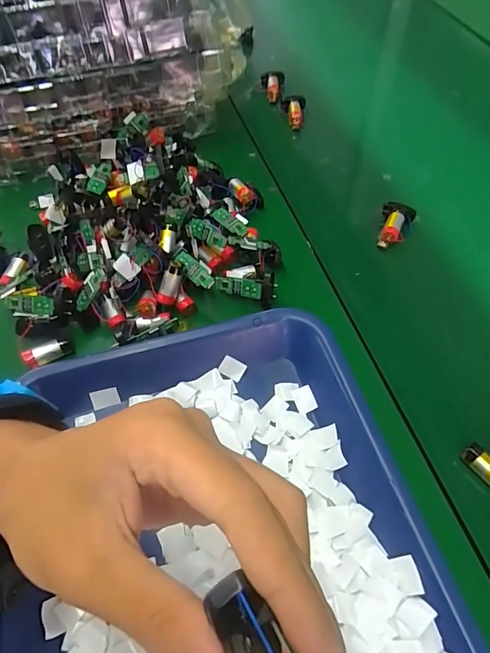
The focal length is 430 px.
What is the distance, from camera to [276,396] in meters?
0.335

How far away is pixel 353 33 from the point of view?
2.291 ft

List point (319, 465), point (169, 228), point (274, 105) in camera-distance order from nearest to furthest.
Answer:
1. point (319, 465)
2. point (169, 228)
3. point (274, 105)

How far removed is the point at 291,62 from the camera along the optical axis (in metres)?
0.644

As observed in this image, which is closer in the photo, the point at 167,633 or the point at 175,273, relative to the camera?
the point at 167,633

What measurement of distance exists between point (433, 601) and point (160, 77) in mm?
507

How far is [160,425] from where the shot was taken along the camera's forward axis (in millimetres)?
141

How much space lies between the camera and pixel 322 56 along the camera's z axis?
67.4cm

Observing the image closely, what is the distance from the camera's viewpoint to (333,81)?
66.5 centimetres

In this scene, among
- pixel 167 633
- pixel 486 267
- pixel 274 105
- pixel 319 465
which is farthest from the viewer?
pixel 486 267

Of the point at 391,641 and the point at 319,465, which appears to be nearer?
the point at 391,641

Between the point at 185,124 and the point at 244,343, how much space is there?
31.4 centimetres

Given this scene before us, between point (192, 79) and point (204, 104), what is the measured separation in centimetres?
3.1

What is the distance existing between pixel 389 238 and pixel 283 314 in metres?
0.158

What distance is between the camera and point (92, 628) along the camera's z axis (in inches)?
9.95

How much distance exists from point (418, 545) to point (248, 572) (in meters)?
0.178

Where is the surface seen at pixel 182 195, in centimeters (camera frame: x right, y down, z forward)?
(-6.3, -13.2, 43.3)

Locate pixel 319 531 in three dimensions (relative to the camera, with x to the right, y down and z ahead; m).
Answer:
(0.047, 0.130, 0.271)

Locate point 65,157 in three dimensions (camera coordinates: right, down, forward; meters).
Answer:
(-0.194, -0.183, 0.465)

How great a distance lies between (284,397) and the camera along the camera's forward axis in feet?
1.096

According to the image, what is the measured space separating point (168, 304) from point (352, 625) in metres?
0.263

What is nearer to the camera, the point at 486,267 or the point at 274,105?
the point at 274,105

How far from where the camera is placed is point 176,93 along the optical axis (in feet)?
1.556
